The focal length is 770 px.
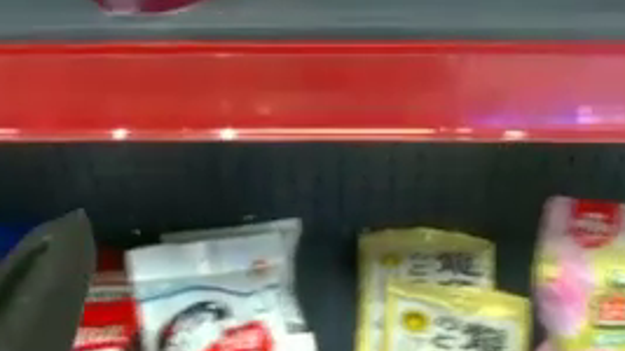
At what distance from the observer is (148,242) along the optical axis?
786mm

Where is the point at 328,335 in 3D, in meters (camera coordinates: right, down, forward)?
(0.014, 0.152, 0.710)

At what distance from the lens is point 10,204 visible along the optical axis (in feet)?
2.590

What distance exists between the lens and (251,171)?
2.478ft

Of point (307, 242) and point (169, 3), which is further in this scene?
point (307, 242)

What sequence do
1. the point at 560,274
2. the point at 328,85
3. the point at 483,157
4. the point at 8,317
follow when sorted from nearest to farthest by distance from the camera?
the point at 8,317, the point at 328,85, the point at 560,274, the point at 483,157

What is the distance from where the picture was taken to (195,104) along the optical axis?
317 millimetres

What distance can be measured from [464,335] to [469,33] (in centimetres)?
42.1

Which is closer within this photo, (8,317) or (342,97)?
(8,317)

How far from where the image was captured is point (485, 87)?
0.316m

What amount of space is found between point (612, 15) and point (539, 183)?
0.455 m

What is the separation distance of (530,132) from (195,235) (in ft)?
1.595

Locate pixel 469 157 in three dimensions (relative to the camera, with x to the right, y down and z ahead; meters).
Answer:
(0.150, -0.016, 0.745)

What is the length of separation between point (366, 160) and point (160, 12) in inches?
17.46

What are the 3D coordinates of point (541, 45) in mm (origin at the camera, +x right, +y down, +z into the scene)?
(91, -52, 314)

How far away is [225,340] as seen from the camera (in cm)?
65.8

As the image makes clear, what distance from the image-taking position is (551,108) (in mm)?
318

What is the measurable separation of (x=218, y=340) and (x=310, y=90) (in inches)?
15.52

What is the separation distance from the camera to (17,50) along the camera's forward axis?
31.7 cm

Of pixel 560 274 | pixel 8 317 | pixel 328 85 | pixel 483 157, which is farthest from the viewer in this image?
pixel 483 157

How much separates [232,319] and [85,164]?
223 mm

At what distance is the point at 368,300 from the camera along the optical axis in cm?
71.2

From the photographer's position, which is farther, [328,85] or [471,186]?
[471,186]
